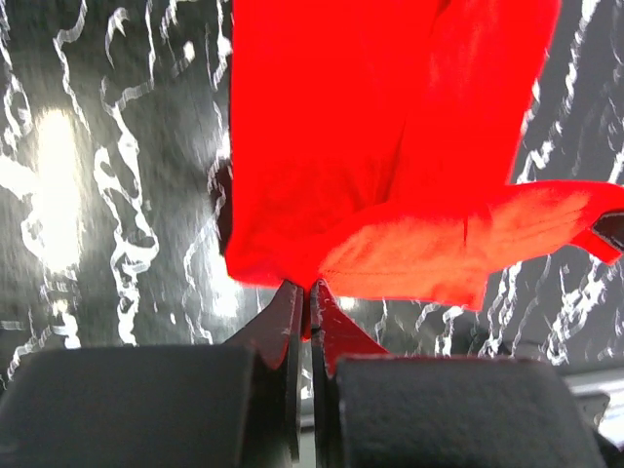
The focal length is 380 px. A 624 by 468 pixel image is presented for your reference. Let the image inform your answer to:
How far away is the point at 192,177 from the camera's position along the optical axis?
0.802ft

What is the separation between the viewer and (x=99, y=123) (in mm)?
217

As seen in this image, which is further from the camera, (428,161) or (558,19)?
(558,19)

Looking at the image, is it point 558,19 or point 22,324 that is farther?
point 558,19

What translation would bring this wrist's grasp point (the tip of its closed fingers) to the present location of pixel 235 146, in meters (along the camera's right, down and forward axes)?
(-0.048, -0.078, 0.095)

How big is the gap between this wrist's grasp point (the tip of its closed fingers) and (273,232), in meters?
0.116

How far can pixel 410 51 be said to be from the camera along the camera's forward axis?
0.257 meters

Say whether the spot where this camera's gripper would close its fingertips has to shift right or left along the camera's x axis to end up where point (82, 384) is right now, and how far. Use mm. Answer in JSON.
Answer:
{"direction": "left", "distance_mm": 18}

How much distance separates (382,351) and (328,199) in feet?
0.632

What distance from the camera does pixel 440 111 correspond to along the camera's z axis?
0.275m

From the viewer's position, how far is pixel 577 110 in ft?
1.111

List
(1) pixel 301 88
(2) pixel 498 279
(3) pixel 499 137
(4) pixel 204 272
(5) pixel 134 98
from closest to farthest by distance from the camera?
(5) pixel 134 98, (1) pixel 301 88, (4) pixel 204 272, (3) pixel 499 137, (2) pixel 498 279

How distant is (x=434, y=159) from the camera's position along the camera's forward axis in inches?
11.11

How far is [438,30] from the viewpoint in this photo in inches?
10.20

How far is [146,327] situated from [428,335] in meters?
0.249

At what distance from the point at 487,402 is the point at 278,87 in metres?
0.235

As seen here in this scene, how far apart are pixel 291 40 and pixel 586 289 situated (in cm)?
41.7

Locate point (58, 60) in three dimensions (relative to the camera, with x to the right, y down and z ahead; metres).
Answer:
(-0.137, -0.095, 0.202)

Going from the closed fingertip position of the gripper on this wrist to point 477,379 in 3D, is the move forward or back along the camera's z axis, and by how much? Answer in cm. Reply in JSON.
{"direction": "back", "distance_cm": 11.6}

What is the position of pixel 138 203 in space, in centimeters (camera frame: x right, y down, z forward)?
(-11.0, -2.2, 23.8)

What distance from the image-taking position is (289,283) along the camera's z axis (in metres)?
0.132

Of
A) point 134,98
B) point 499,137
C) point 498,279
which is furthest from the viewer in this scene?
point 498,279

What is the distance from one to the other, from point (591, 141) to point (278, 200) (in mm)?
311

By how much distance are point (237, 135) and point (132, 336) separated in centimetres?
15.7

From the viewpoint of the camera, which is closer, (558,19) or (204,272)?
(204,272)

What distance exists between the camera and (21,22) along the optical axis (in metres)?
0.193

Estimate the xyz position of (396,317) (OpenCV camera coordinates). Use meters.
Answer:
(0.074, 0.072, 0.341)
